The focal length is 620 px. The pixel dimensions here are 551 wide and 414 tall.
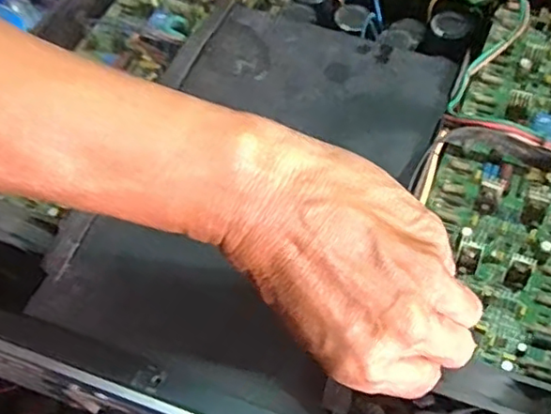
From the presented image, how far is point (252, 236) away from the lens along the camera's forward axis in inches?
10.35

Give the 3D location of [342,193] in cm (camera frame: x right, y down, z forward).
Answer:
(3.0, -0.5, 26.5)

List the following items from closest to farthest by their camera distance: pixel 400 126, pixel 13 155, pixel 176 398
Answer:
pixel 13 155
pixel 176 398
pixel 400 126

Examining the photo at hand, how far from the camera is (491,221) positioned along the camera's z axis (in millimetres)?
399

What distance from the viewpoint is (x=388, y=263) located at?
0.255 metres

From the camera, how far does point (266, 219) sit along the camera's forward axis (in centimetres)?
26.1

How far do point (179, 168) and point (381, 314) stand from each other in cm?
10.0

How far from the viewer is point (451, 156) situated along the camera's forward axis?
42.9cm

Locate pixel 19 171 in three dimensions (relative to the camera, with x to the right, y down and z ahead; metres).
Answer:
(-0.092, -0.012, 0.247)

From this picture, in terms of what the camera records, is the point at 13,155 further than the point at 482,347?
No

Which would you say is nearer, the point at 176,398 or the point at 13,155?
the point at 13,155

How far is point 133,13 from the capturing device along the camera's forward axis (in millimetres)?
550

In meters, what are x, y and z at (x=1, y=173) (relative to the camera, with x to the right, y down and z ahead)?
(-0.098, -0.011, 0.247)

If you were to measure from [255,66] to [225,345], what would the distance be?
20.9 cm

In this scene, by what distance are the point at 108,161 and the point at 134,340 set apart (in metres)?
0.145

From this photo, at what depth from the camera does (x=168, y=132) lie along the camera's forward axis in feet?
0.822

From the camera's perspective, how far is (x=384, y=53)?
0.450 metres

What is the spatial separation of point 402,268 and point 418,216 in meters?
0.030

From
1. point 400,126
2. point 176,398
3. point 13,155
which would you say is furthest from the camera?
point 400,126

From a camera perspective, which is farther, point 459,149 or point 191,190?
point 459,149

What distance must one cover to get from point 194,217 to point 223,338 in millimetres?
114

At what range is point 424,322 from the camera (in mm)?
252

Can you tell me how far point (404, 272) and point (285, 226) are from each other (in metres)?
0.053
